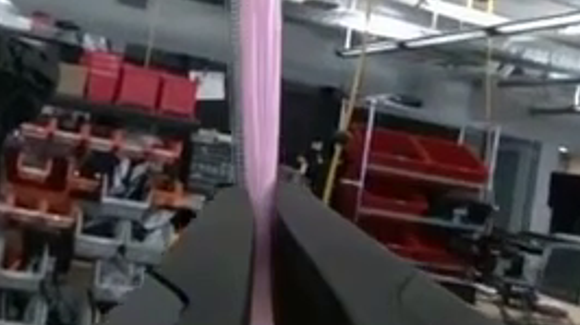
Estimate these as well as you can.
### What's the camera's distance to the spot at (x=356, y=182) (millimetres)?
Roughly 4363mm.

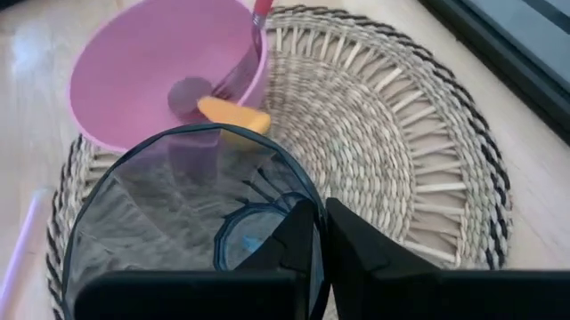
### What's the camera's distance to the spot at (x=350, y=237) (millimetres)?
Roughly 73mm.

